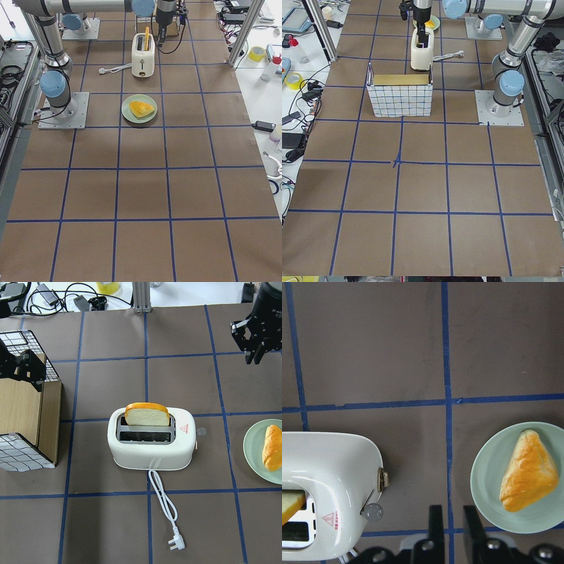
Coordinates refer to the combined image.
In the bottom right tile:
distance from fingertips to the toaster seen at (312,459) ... 9.0 in
